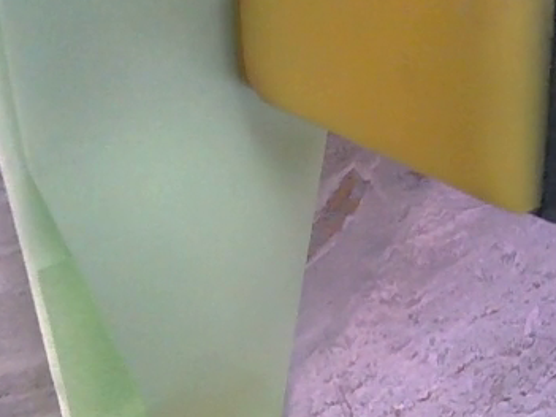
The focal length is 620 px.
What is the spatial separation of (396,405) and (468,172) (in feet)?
0.233

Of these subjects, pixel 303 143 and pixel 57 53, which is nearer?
pixel 57 53

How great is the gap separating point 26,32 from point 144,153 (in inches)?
0.70

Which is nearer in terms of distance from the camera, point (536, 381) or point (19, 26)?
point (19, 26)

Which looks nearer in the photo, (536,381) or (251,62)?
(251,62)

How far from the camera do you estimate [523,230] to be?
12.9 centimetres

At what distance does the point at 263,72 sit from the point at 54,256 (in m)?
0.032

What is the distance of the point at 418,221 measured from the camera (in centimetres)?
10.9

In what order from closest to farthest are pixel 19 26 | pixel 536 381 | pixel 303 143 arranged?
pixel 19 26 < pixel 303 143 < pixel 536 381

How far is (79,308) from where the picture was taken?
0.074 meters

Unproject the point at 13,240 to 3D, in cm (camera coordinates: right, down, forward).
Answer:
(-2.9, 0.4, 6.9)

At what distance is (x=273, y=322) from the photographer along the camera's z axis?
0.092m

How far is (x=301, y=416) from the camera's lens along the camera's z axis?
0.325ft

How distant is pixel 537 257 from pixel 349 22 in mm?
94

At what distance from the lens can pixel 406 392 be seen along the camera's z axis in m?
0.114

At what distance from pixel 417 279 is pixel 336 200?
2.6 cm

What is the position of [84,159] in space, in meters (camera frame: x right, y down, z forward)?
(-0.022, -0.005, 0.072)

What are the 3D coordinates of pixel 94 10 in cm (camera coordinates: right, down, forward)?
(-2.0, -2.1, 7.0)

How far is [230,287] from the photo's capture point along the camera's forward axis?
86 millimetres

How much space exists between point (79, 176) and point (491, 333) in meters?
0.093

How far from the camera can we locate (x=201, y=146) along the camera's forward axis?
0.080 metres

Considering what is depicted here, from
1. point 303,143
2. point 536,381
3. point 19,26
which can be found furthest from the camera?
point 536,381

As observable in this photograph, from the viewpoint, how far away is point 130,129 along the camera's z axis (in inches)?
2.92
